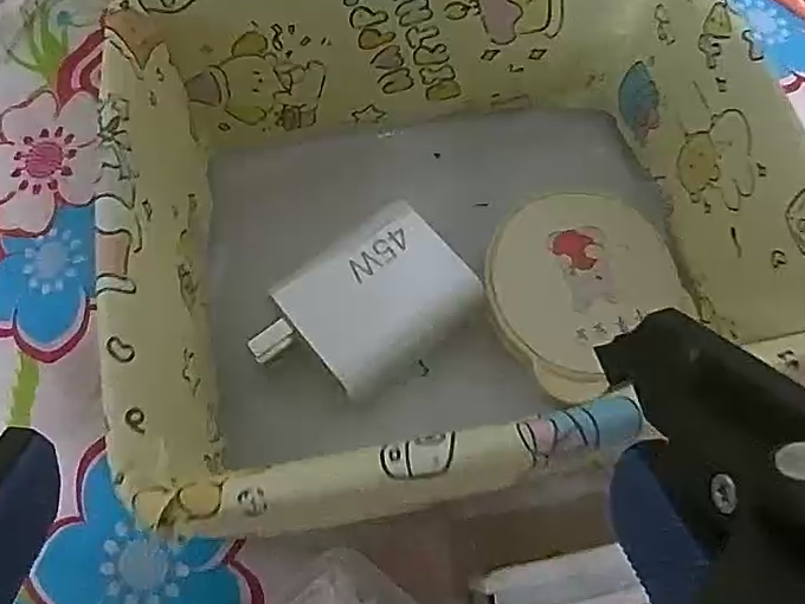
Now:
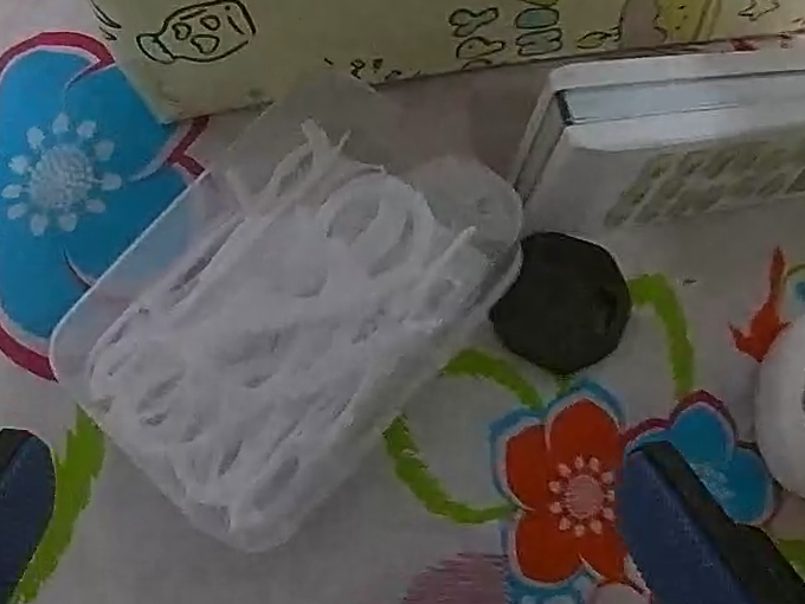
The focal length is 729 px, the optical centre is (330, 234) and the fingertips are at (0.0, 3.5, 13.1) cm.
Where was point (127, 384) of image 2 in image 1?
out of view
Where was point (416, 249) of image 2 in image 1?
out of view
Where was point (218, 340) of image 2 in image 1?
out of view
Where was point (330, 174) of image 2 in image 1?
out of view
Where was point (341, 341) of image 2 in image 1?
out of view
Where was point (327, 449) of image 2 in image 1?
out of view
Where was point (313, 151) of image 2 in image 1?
[324, 598]
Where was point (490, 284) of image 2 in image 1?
out of view
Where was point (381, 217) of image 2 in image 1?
out of view
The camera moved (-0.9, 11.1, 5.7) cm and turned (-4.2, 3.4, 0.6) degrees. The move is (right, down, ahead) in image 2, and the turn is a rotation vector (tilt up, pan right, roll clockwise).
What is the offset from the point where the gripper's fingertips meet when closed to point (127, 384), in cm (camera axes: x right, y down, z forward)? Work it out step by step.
Same point in image 1: out of view, so can't triangulate
Estimated depth ≈ 13.5 cm
Right of the camera ≈ -3.9 cm
Down from the camera ≈ 2.9 cm
Offset = (right, down, depth) - fingertips = (-3.9, 2.9, 13.5) - (0.0, 3.5, 13.1) = (-3.9, -0.6, 0.4) cm
Would closing now pinch that exact spot? maybe
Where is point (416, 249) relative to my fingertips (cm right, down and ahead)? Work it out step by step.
Same point in image 1: out of view, so can't triangulate
Estimated depth ≈ 14.0 cm
Right of the camera = (x - centre x) · depth / focal length = (416 - 330) · 14.0 / 729 = 1.7 cm
Down from the camera = (y - centre y) · depth / focal length = (249 - 234) · 14.0 / 729 = 0.3 cm
Offset = (right, down, depth) - fingertips = (1.7, 0.3, 14.0) - (0.0, 3.5, 13.1) = (1.7, -3.2, 0.9) cm
Would closing now pinch that exact spot? no
